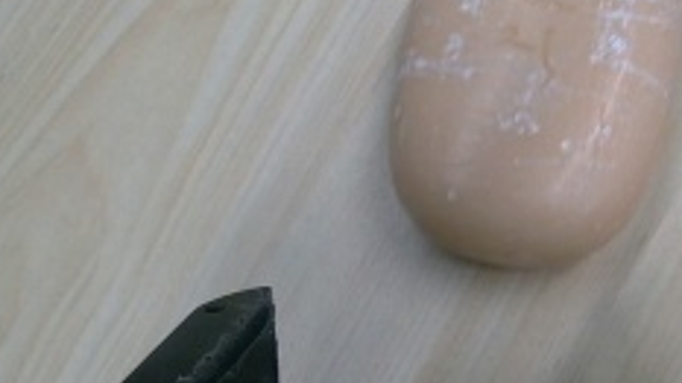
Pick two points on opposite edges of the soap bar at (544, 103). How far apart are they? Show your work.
Physical size ≈ 5.5 cm
Edges: (393, 103), (668, 103)
Size in pixels = 668 − 393 = 275 px
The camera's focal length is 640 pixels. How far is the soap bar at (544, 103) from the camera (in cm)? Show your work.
Distance from the camera = focal length × physical size ÷ size in pixels = 640 × 5.5 ÷ 275 = 12.8 cm
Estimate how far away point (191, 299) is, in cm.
15.2
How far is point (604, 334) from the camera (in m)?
0.14
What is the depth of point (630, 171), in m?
0.12
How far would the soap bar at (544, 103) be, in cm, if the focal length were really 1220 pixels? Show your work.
Distance from the camera = focal length × physical size ÷ size in pixels = 1220 × 5.5 ÷ 275 = 24.4 cm
